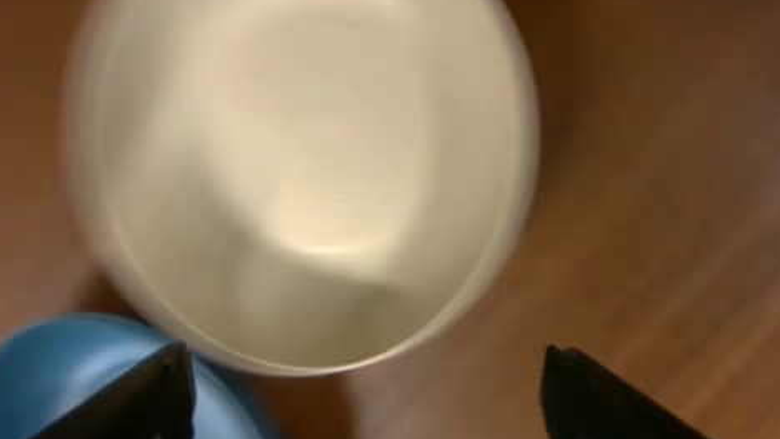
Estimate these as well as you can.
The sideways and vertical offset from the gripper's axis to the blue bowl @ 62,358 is 0.176 meters to the left and 0.145 meters down.
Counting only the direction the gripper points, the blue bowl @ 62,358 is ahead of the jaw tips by 0.152 meters.
